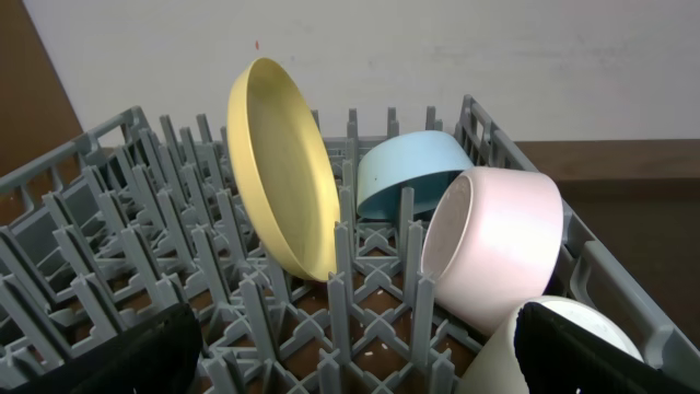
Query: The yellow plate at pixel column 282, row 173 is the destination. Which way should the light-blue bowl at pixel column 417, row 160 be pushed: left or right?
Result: Left.
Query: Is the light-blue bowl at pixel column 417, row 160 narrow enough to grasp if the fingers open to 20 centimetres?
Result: Yep.
